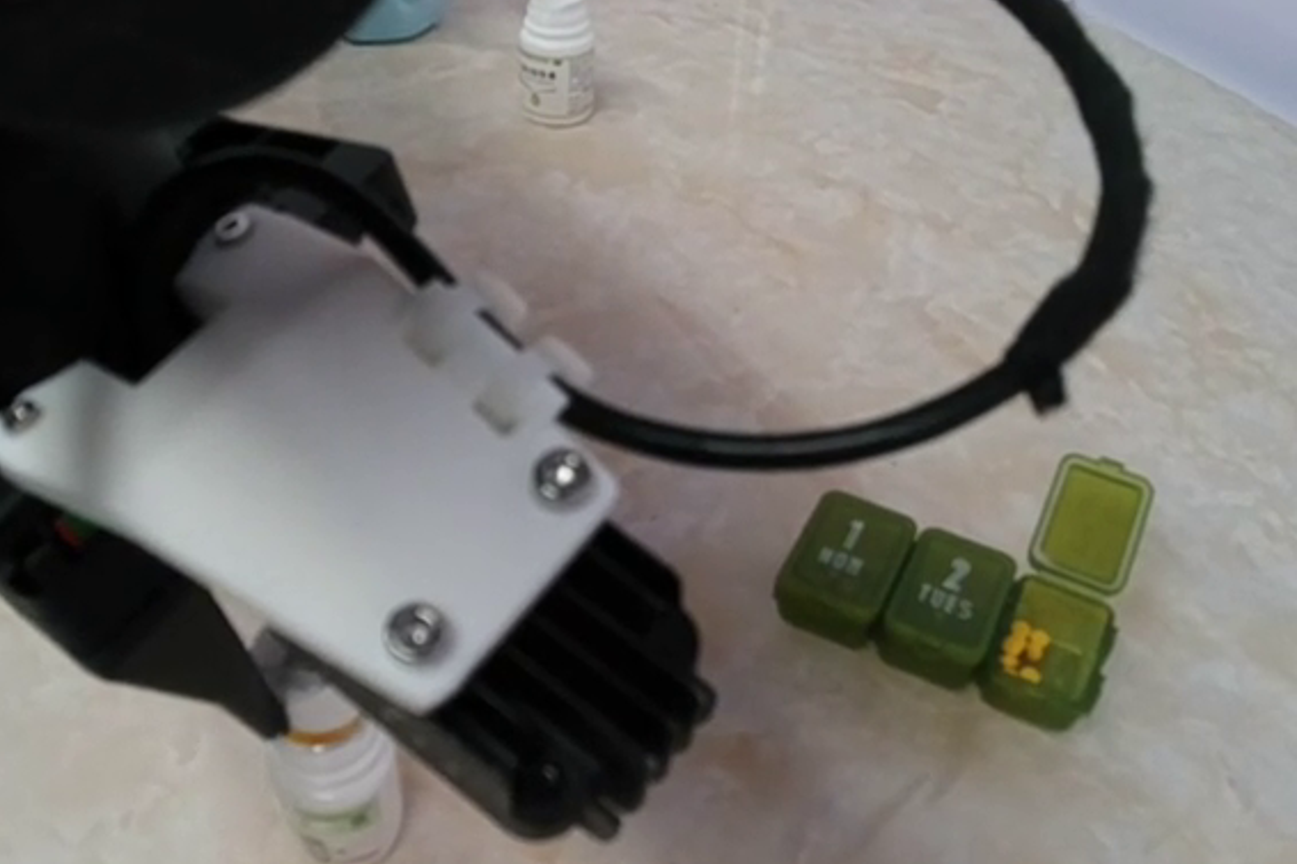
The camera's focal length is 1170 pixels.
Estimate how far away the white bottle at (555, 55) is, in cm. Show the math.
Real size: about 3.1 cm
Edge pixels: (521, 55), (592, 55)
Size in pixels = 592 - 521 = 71 px
Distance = focal length * real size / size in pixels = 1170 * 3.1 / 71 = 51.1 cm
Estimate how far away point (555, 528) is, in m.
0.130
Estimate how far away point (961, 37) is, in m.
0.600
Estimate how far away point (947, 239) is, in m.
0.458
